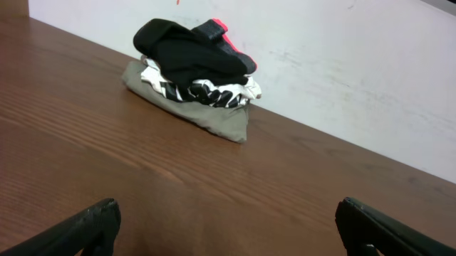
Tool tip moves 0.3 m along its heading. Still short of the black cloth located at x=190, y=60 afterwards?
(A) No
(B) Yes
(B) Yes
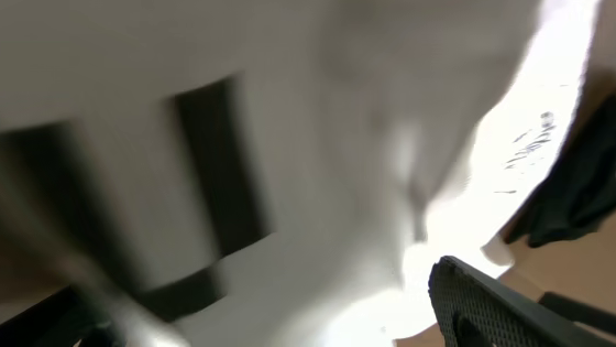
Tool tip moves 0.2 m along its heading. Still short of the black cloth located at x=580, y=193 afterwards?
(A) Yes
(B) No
(A) Yes
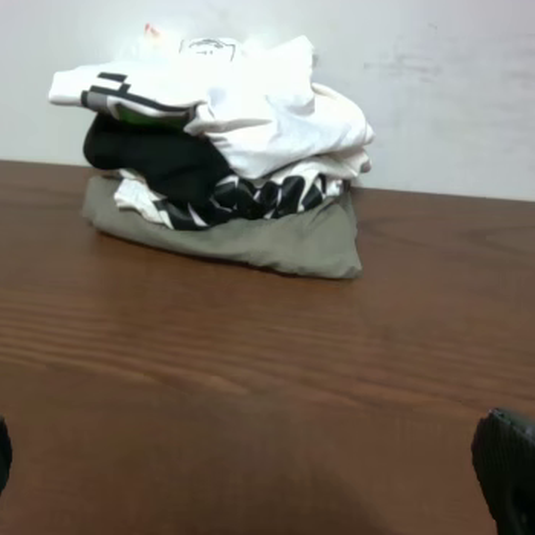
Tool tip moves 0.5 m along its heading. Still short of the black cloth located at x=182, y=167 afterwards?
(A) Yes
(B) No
(B) No
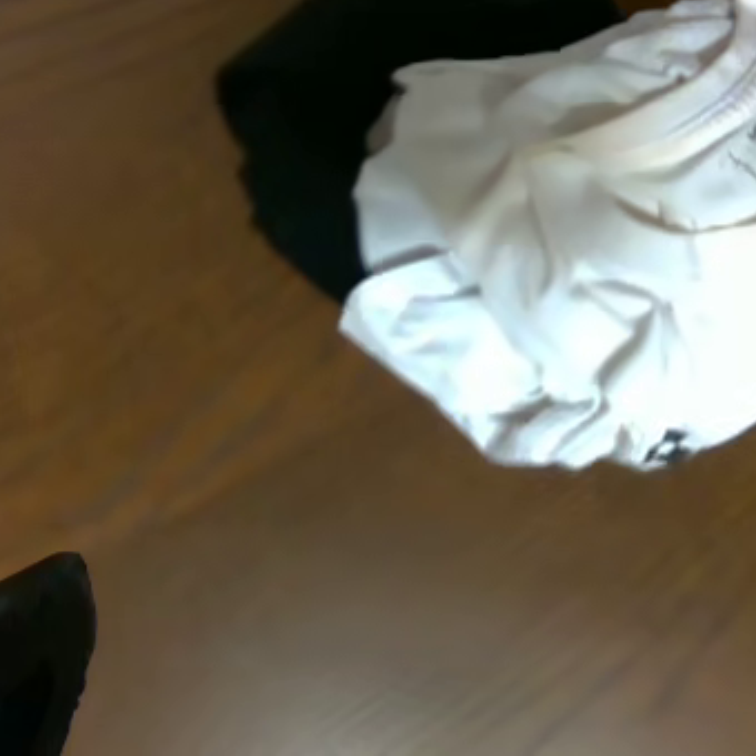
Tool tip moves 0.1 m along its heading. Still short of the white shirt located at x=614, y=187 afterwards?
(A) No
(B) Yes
(B) Yes
